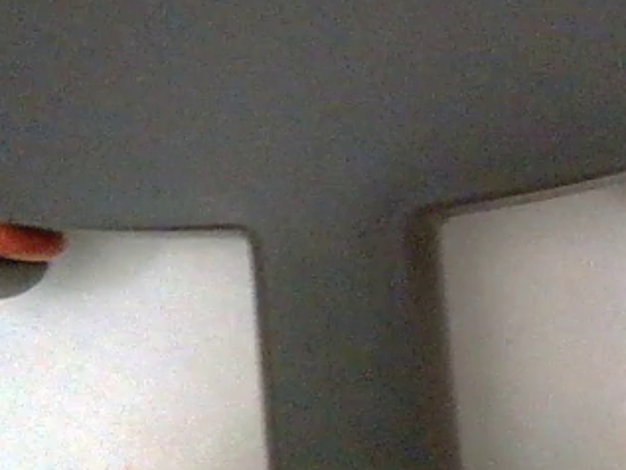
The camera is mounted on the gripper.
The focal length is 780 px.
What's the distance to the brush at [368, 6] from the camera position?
about 7.4 centimeters
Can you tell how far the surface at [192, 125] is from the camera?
about 7.8 centimeters
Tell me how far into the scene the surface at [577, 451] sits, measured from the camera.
about 8.8 centimeters
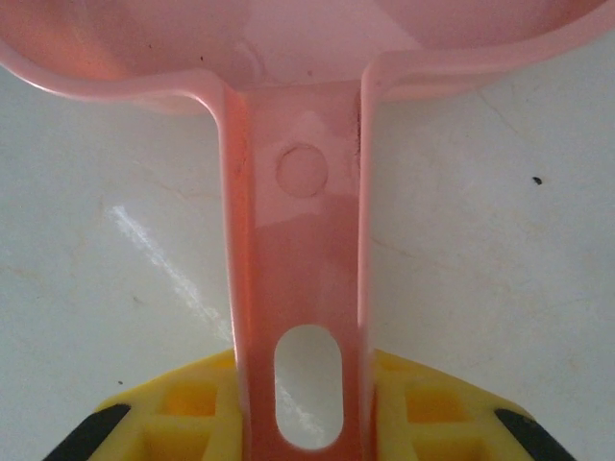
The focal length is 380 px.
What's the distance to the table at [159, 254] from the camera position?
about 10.8 centimeters
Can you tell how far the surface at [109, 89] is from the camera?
about 6.5 centimeters
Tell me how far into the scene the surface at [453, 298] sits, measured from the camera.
about 10.2 centimeters
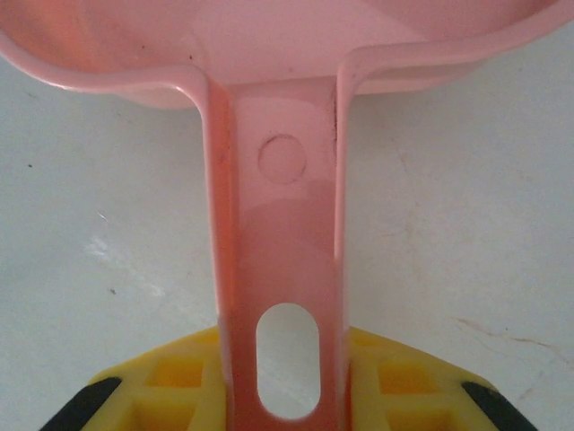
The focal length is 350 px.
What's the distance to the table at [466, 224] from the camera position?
about 12.7 centimeters
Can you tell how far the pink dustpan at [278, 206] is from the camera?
about 7.2 centimeters
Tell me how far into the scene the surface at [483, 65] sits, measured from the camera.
about 12.4 centimeters
